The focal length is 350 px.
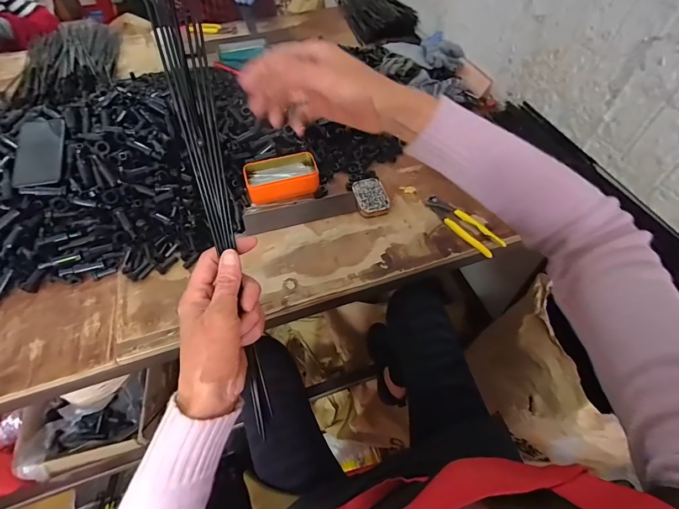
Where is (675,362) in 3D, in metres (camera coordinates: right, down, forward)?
(0.230, 0.074, 0.237)

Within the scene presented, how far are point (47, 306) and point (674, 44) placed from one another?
40.09 inches

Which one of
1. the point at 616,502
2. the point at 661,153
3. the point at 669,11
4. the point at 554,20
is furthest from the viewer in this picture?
the point at 554,20

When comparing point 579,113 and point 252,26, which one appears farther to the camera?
point 252,26

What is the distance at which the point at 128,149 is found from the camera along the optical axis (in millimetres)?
659

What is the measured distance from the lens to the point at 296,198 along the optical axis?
0.70m

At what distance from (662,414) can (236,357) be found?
30.6 centimetres

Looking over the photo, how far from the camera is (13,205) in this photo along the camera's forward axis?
0.59 m

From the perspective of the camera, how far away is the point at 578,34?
61.3 cm

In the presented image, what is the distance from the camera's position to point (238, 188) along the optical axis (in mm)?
704

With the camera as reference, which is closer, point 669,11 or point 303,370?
point 669,11

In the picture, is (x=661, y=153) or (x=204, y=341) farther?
(x=661, y=153)

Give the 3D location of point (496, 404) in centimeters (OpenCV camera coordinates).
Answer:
(33.1, 31.6, 73.0)

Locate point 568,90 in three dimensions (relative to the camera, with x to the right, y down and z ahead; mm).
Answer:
(437, -313, 662)

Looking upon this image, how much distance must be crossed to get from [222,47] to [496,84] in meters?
0.76

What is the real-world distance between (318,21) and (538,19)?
72.1cm

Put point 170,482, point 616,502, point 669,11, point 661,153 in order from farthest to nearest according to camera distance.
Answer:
point 661,153, point 669,11, point 170,482, point 616,502

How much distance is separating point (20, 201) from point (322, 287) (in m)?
0.53

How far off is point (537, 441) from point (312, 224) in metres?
0.61

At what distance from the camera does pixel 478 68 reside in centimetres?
87.5

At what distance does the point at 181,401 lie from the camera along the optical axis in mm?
269

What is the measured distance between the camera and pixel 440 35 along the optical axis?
967 millimetres

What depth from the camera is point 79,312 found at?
0.56 m
